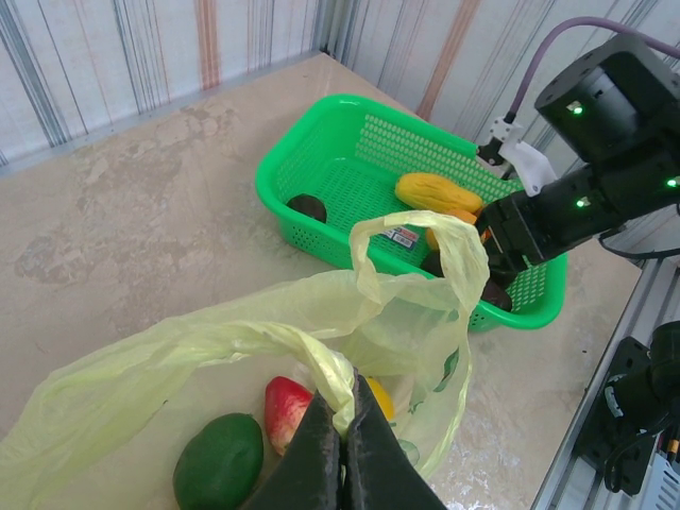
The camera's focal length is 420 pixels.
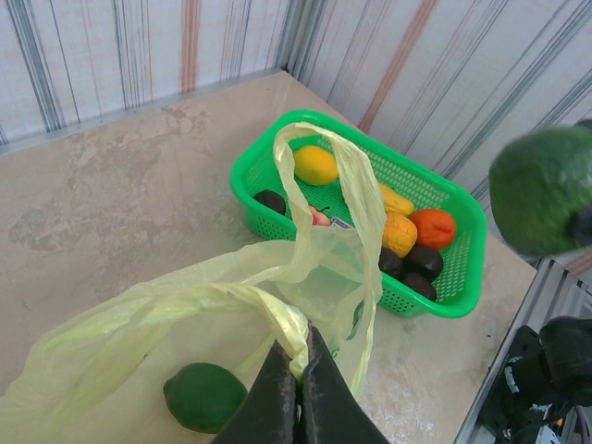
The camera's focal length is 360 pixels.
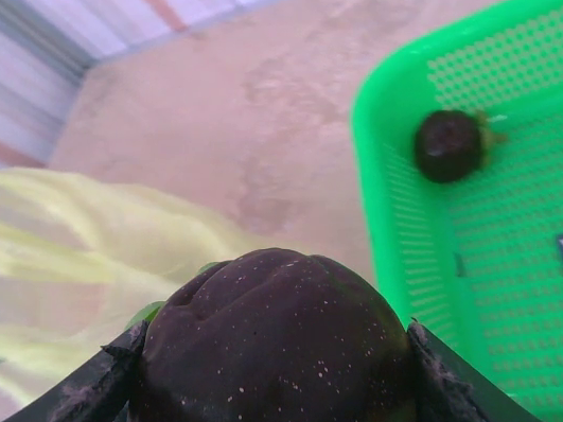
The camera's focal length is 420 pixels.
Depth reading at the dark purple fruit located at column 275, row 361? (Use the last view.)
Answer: 6.6cm
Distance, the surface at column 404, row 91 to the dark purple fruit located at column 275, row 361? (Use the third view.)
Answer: 32.2cm
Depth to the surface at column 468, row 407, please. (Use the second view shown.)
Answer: 48.0cm
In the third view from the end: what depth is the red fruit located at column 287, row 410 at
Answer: 37.2cm
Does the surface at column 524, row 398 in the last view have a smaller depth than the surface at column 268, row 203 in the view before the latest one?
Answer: Yes
